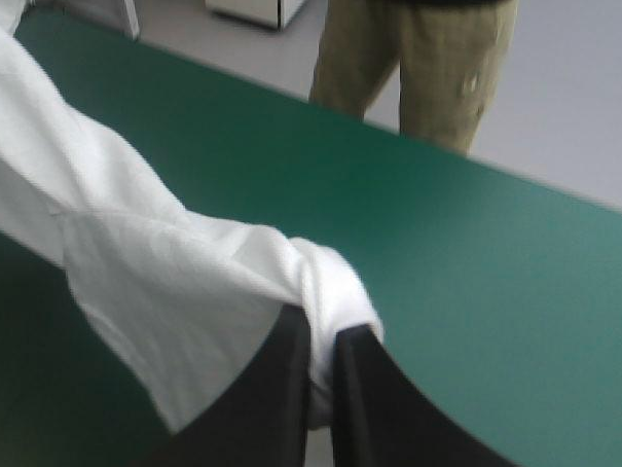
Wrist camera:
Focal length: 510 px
**does the point at (x=263, y=209) exceed 30 cm in distance from the camera
Write 1 for yes and 0 for no.**
1

**Is the point at (x=343, y=421) at less than 6 cm from the camera? Write 1 for yes and 0 for no.**
0

**Using depth, how far is the point at (x=343, y=421) from the point at (x=425, y=367)?**
approx. 48.7 cm

